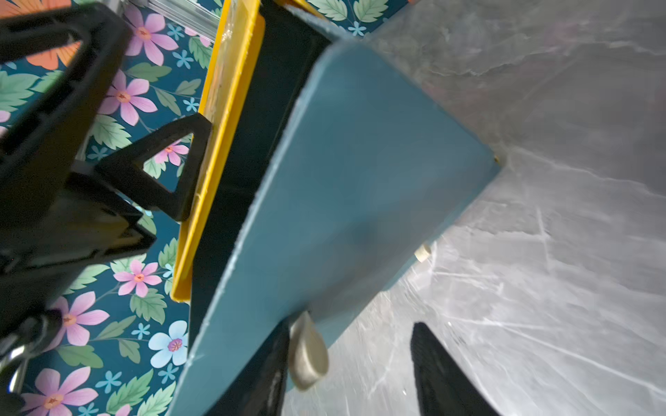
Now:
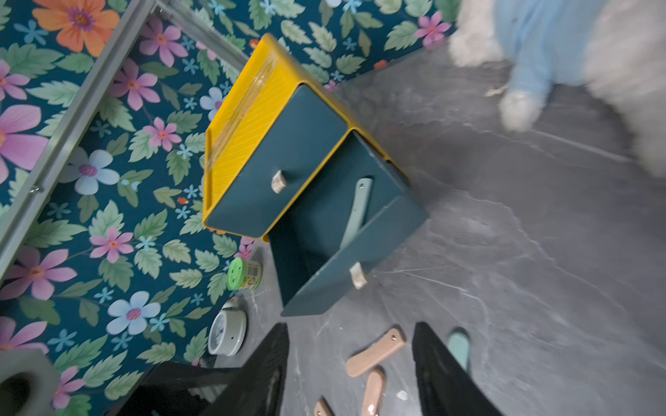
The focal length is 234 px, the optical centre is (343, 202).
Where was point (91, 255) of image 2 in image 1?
[119, 293]
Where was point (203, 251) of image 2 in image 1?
hidden
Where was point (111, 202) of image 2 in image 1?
hidden
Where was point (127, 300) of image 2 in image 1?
[165, 331]
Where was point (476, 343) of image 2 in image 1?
out of view
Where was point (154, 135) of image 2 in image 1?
hidden
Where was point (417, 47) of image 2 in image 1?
out of view
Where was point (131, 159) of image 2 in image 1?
hidden
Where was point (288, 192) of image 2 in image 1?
hidden
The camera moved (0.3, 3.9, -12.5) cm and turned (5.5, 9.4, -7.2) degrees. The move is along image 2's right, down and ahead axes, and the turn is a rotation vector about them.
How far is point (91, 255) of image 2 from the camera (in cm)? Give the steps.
Same point in image 1: (119, 293)
Lens distortion: small
Without the rotation = (119, 293) rotated by (-5.5, -9.4, 7.2) degrees = (3, 303)
Disparity in x = 3 - 91 = -88 px
Pixels from centre = 3 - 343 = -340 px
Depth = (focal length × move right - pixels from centre × move ahead) / disparity = (234 × 0.3 - (-340) × (-12.5)) / (-88) = (70.2 - 4250) / (-88) = -4179.8 / (-88) = 47.5 cm
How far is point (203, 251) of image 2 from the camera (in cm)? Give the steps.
Same point in image 1: hidden, so can't triangulate
Depth by eye ≈ 61.7 cm
